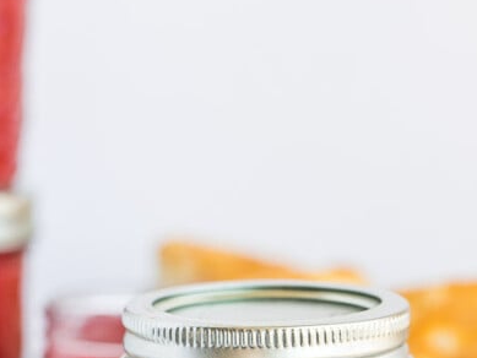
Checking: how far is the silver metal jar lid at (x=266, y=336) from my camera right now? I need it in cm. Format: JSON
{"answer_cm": 59.5}
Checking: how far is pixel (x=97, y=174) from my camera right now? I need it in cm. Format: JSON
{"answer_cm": 109.2}
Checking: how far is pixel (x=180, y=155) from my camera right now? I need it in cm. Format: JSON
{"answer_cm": 108.6}
